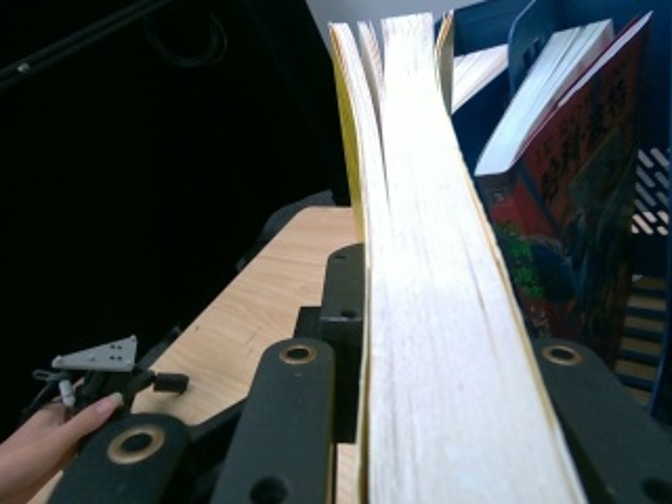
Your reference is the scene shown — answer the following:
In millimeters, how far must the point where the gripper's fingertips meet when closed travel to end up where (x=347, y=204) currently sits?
1794

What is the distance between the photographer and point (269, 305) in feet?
2.175

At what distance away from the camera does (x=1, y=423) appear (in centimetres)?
132.4

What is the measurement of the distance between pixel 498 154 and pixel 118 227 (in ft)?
4.856

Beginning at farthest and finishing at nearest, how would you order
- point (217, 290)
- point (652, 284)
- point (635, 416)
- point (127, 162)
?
point (217, 290) → point (127, 162) → point (652, 284) → point (635, 416)

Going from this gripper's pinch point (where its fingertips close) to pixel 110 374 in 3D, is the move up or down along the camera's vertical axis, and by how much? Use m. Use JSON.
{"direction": "down", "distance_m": 0.123}

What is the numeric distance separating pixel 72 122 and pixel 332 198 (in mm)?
956

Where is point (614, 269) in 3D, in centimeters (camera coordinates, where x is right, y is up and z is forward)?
(22.1, -1.4, 34.7)

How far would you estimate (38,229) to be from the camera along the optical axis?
1.319m

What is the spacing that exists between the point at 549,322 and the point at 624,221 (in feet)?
0.533

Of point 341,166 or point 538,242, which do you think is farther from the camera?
point 341,166

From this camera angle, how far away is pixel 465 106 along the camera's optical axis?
0.919 ft

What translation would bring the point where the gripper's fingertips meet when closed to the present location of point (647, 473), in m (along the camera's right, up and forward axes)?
(0.021, -0.017, -0.061)

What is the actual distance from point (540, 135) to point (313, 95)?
1.543 m

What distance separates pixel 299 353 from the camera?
7.7 cm

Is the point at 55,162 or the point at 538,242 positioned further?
the point at 55,162

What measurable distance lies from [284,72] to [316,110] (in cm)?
17.3

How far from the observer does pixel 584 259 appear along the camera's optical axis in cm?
29.2

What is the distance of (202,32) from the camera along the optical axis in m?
1.558

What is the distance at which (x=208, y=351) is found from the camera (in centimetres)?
64.8

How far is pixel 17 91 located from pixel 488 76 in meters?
1.339

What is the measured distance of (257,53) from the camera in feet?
5.279

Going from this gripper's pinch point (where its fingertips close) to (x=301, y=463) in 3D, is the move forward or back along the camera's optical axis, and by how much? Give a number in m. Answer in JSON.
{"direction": "back", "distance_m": 0.058}

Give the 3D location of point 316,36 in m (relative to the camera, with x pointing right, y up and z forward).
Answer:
(-0.068, 0.756, 1.601)

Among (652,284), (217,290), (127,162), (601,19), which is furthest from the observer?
(217,290)

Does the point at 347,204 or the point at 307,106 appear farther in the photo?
the point at 347,204

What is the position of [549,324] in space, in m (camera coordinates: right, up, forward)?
(0.121, -0.041, 0.252)
